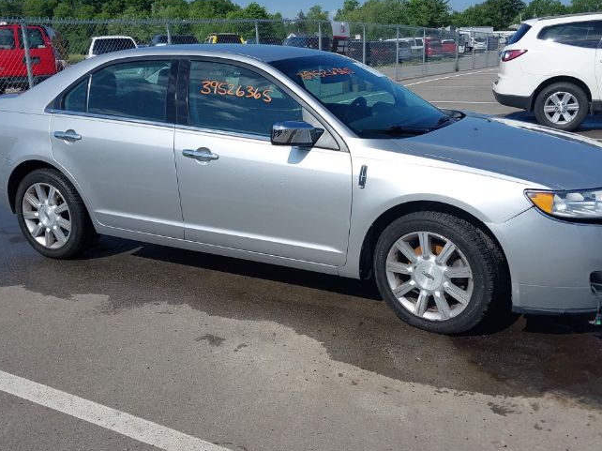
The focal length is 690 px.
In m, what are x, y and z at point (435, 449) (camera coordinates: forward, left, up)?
(3.01, -0.58, -0.96)

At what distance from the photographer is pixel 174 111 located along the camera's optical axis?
476 cm

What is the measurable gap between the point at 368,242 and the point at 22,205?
116 inches

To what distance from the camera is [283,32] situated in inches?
766

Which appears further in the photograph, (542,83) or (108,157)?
(542,83)

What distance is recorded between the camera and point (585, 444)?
9.89 feet

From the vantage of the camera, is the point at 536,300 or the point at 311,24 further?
the point at 311,24

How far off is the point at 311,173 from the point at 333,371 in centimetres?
119

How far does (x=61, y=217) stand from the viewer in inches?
213

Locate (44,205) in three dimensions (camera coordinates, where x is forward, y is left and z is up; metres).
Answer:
(5.42, 1.99, 0.15)

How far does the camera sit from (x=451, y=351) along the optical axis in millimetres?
3893

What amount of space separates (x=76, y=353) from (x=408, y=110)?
8.87 feet

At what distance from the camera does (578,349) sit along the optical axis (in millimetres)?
3890

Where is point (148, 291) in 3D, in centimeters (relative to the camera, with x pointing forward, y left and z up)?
(492, 107, -46)

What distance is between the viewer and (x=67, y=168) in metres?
5.17

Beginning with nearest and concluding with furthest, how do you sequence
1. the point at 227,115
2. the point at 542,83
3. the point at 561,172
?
the point at 561,172 < the point at 227,115 < the point at 542,83

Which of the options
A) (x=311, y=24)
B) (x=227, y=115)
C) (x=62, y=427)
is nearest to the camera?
(x=62, y=427)

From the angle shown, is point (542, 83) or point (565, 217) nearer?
point (565, 217)

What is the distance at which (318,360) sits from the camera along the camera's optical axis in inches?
152

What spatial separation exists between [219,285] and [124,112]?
142 centimetres

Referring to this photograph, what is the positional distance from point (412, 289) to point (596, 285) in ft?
3.30

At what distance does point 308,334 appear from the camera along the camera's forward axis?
4.17m

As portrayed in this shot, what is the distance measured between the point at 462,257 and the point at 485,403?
84cm
